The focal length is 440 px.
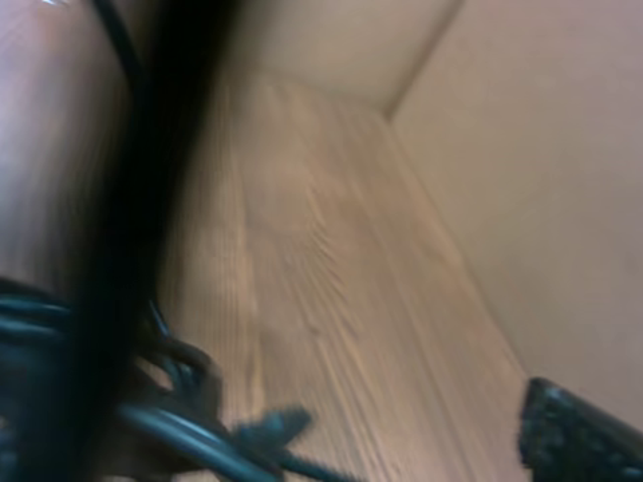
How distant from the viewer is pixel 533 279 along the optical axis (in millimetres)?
604

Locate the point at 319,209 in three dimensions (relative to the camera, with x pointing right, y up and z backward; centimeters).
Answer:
(-0.3, 4.7, -65.1)

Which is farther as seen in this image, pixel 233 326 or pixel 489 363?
pixel 489 363

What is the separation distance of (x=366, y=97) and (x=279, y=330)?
2.410ft

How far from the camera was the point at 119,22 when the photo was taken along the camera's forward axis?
81.0 centimetres

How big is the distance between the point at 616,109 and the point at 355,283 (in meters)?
0.40

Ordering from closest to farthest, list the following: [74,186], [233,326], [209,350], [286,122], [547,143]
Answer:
[209,350] < [233,326] < [74,186] < [547,143] < [286,122]

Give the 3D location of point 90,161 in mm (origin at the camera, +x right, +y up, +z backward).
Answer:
(-279, 96, -523)

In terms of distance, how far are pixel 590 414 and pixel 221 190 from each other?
0.55 meters

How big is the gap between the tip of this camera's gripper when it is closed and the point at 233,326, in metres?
0.36

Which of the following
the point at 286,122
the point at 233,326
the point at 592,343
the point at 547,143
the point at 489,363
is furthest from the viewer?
the point at 286,122

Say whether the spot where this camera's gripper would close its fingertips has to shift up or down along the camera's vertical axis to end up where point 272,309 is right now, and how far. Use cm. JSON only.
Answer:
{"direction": "down", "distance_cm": 4.1}

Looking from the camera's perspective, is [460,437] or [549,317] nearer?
[460,437]

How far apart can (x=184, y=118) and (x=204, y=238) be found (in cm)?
26.0

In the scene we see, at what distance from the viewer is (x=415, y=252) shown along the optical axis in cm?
68.0

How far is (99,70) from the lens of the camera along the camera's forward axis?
2.203 ft

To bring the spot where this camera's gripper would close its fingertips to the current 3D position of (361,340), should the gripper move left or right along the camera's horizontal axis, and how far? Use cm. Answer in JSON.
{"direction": "right", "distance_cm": 4.5}

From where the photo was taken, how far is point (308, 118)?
859mm

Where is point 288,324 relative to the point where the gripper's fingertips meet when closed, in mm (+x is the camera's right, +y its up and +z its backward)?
(-36, -56, -377)

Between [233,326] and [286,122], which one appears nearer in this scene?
[233,326]

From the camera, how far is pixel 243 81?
2.805 feet

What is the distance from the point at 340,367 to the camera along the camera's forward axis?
1.514 feet

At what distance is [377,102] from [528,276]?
60.4 centimetres

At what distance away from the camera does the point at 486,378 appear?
544 millimetres

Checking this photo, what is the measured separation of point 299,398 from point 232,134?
44.7cm

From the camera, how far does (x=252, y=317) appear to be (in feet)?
1.51

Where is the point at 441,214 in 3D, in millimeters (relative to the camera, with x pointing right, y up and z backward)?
(221, 48, -799)
